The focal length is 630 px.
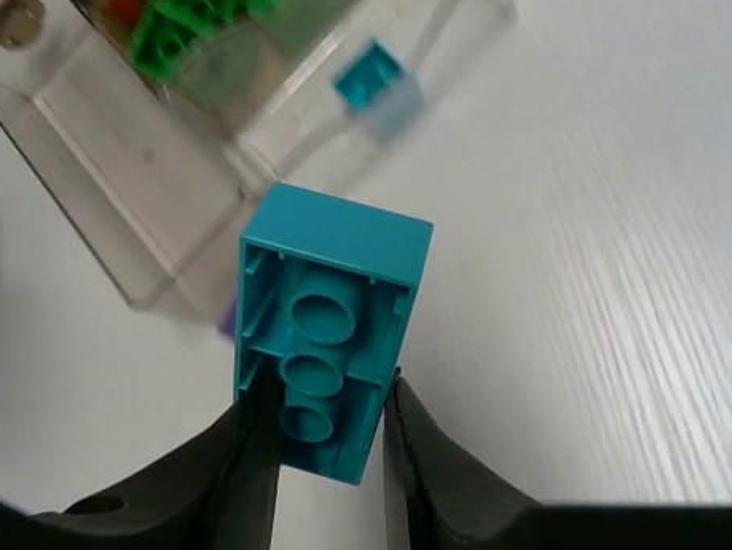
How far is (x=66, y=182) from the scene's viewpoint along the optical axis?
14.36 inches

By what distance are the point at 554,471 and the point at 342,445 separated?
0.549 feet

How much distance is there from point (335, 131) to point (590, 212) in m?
0.140

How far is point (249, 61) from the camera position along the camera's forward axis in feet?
1.068

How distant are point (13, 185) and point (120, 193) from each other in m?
0.093

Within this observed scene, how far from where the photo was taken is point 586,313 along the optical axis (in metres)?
0.281

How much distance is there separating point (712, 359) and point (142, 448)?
29.0cm

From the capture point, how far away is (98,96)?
1.340 feet

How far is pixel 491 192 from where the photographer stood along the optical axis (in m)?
0.308

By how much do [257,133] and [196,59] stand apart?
6.5 centimetres

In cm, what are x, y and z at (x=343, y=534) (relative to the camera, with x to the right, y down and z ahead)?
(-1.1, 12.6, 29.4)

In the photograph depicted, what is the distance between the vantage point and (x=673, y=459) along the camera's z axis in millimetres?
256

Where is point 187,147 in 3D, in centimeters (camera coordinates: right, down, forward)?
(-10.6, -7.5, 37.5)

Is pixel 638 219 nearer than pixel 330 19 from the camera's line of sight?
Yes

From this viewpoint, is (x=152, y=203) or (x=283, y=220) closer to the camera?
(x=283, y=220)

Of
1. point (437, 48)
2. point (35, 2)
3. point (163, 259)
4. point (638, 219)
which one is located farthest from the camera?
point (35, 2)

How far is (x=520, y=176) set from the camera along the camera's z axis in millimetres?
305

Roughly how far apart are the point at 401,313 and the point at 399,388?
0.035 meters

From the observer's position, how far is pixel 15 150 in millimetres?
425

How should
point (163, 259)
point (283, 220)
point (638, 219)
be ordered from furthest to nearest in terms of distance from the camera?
point (163, 259)
point (638, 219)
point (283, 220)

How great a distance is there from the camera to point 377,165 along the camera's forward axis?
33.2 cm

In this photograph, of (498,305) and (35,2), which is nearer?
(498,305)

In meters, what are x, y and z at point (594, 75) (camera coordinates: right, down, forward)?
(0.108, -0.094, 0.304)
